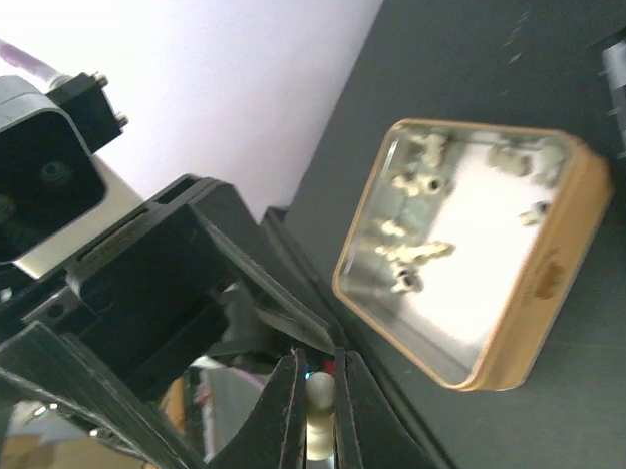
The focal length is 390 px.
Relative to the camera, the point at (249, 223) sits at a depth of six inches.
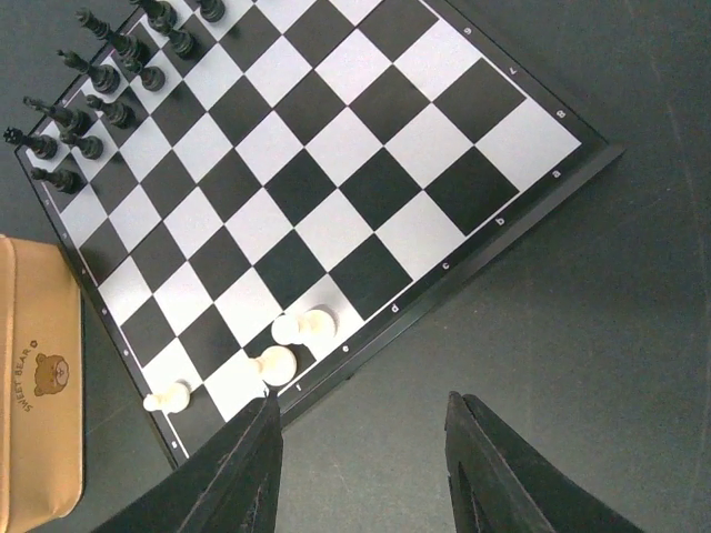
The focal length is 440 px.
Relative to the camera, the point at (193, 389) sits at a depth of ten inches.
